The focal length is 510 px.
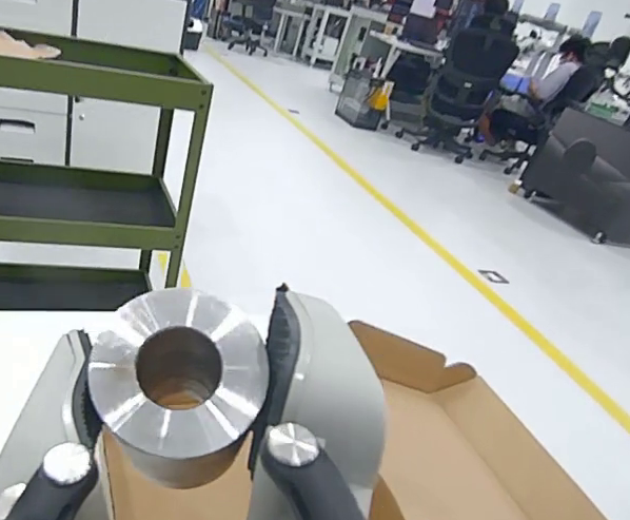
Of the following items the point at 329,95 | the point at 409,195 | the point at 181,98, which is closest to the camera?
the point at 181,98

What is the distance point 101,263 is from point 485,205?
2.337 meters

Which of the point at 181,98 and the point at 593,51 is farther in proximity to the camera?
the point at 593,51

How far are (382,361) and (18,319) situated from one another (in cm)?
41.3

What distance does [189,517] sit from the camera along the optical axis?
0.377 meters

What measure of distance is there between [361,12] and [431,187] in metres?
2.199

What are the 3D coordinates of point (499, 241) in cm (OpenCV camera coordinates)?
(89.8, -8.6, 276.6)

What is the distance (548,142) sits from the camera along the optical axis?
3313mm

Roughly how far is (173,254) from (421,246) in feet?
5.098

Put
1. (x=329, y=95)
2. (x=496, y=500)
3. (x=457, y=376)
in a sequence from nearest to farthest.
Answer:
(x=496, y=500)
(x=457, y=376)
(x=329, y=95)

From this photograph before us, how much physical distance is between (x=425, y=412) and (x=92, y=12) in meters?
1.615

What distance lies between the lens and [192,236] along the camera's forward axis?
1.977 meters

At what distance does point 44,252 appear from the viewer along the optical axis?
65.05 inches

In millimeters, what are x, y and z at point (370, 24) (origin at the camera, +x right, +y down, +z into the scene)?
(437, -2008, 4762)

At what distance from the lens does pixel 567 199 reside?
10.672ft

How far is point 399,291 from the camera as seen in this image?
203.4 cm

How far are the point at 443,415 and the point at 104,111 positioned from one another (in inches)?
63.78

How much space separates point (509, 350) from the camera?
1876mm

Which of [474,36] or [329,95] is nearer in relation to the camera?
[474,36]

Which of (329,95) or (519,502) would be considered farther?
(329,95)

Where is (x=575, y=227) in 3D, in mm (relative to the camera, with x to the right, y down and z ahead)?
(1494, -179, 3308)

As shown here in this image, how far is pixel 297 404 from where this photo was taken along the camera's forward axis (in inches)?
3.84

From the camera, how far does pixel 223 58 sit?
17.255 feet
